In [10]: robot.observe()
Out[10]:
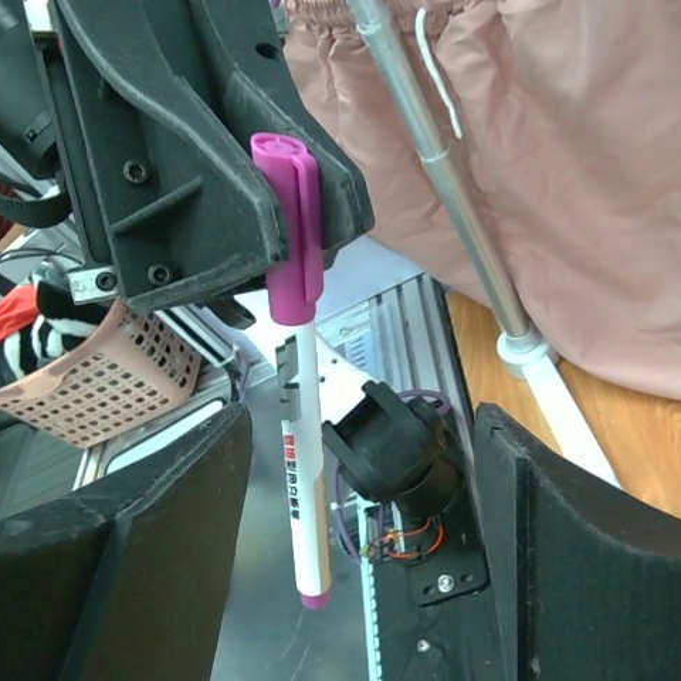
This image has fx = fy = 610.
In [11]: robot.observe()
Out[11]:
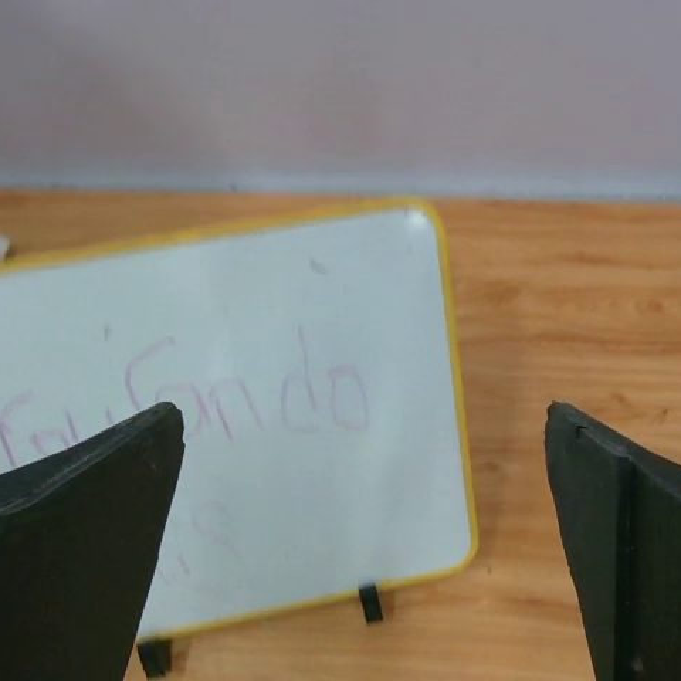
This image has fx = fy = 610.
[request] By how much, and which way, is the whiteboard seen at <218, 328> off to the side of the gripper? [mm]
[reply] Left by 98 millimeters
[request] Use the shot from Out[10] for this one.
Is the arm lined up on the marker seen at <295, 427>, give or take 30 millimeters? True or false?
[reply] True
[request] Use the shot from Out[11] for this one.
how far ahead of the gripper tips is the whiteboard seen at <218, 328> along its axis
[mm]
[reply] 164 millimeters
